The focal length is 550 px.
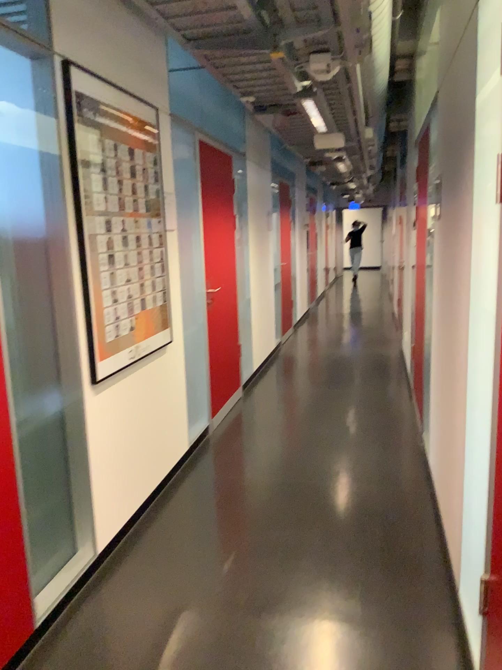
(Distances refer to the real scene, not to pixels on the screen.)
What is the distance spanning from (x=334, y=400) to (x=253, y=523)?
2.14m

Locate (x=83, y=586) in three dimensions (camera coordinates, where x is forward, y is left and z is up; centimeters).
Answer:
(232, 70, -108)

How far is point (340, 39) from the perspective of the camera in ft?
8.84

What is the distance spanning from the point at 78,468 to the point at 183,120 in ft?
7.50

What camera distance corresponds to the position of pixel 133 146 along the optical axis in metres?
2.69

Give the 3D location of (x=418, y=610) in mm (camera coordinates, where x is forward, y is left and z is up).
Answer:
(2129, -648, -1084)

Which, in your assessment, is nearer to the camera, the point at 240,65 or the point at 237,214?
the point at 240,65

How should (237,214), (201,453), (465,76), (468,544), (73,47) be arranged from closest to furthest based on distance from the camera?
1. (465,76)
2. (468,544)
3. (73,47)
4. (201,453)
5. (237,214)

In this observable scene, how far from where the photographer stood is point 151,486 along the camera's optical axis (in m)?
3.03

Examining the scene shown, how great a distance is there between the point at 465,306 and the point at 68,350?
1.57 meters

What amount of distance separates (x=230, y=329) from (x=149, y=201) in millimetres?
1997

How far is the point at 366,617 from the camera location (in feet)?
6.90

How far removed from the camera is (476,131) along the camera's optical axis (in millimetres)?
1842

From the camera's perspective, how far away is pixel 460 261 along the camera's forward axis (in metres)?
2.12

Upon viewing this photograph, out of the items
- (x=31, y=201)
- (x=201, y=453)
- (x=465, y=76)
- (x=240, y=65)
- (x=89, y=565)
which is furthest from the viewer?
(x=201, y=453)

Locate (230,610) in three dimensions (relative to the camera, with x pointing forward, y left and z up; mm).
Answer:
(2160, 77, -1100)

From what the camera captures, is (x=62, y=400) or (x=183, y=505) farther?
(x=183, y=505)

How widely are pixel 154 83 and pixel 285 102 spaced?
120 cm

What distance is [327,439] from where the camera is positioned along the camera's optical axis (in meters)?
3.89

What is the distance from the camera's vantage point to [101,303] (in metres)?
2.41

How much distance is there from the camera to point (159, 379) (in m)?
3.12

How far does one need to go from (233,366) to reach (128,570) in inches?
101

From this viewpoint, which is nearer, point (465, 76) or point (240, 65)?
point (465, 76)
